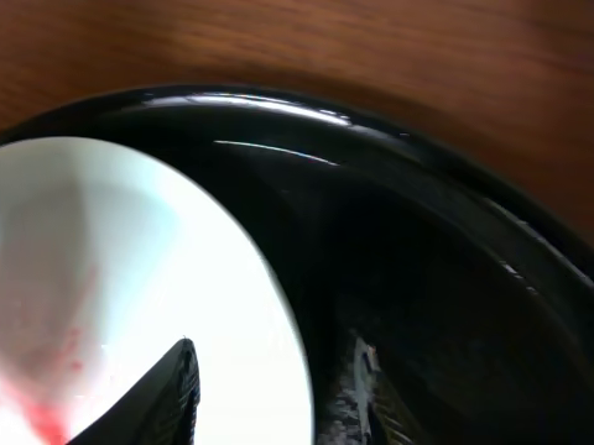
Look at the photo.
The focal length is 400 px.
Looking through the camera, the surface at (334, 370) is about 0.142 meters away.
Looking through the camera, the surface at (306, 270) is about 0.143 meters away.
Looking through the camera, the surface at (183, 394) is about 0.078 meters away.
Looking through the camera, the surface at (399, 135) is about 0.125 meters away.
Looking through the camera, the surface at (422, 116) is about 0.146 meters away.
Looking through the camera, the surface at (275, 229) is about 0.144 meters away.
